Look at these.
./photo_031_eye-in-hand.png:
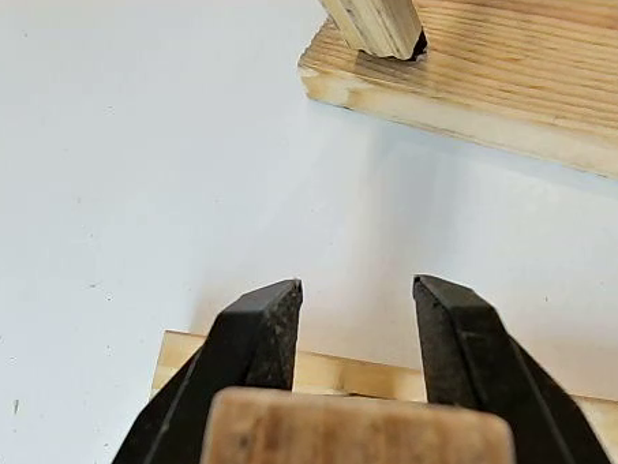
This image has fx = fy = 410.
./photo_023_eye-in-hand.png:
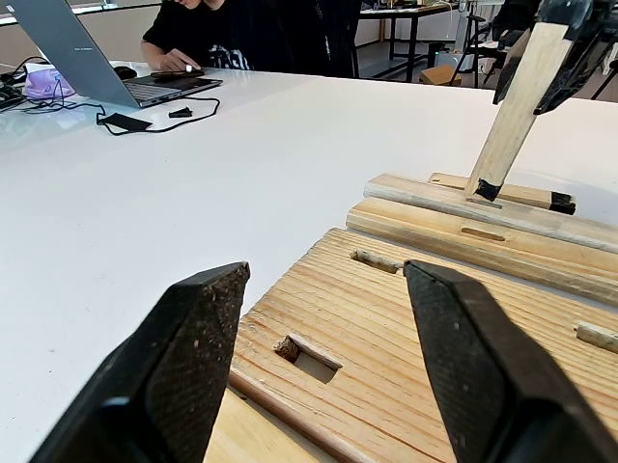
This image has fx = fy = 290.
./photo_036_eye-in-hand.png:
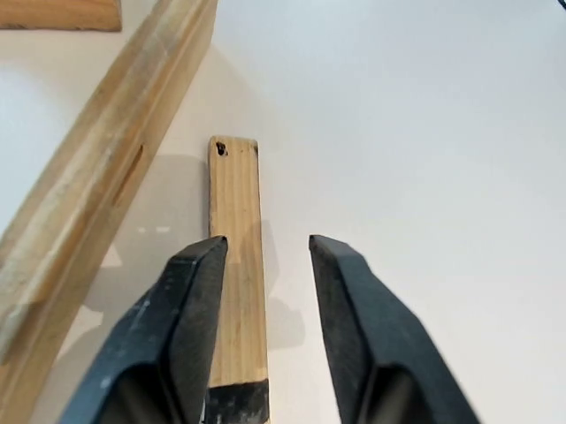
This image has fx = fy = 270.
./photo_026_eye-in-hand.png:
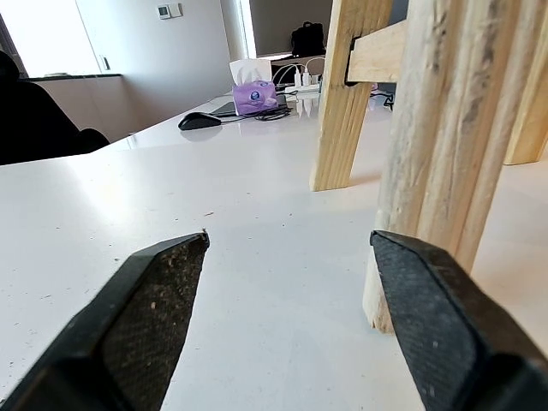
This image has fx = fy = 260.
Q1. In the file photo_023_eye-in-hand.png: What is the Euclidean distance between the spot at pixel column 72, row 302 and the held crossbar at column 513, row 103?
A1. ~36 centimeters

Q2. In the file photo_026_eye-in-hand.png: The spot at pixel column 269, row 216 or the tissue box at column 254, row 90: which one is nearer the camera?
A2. The spot at pixel column 269, row 216

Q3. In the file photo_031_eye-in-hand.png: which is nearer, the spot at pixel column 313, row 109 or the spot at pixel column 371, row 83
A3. The spot at pixel column 371, row 83

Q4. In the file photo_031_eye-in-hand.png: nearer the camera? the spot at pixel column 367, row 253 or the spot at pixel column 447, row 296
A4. The spot at pixel column 447, row 296

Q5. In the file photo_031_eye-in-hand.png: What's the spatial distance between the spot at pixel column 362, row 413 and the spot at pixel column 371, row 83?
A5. ~19 centimeters

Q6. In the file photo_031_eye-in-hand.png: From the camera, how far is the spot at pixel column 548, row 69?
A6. ~19 centimeters

